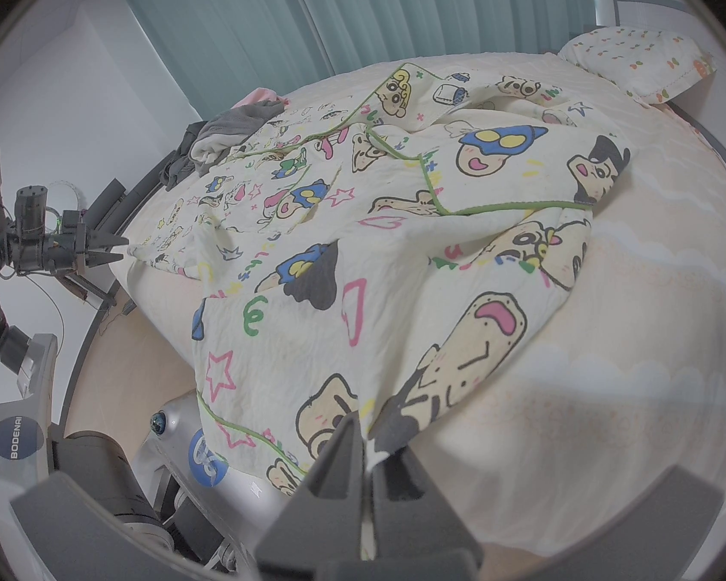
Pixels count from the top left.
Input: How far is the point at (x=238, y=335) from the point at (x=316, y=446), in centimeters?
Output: About 6.4 cm, straight-line.
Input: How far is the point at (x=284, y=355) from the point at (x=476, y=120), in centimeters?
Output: About 24.5 cm, straight-line.
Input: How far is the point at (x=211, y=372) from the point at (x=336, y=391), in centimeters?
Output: About 7.1 cm, straight-line.
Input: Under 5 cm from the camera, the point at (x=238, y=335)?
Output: No.
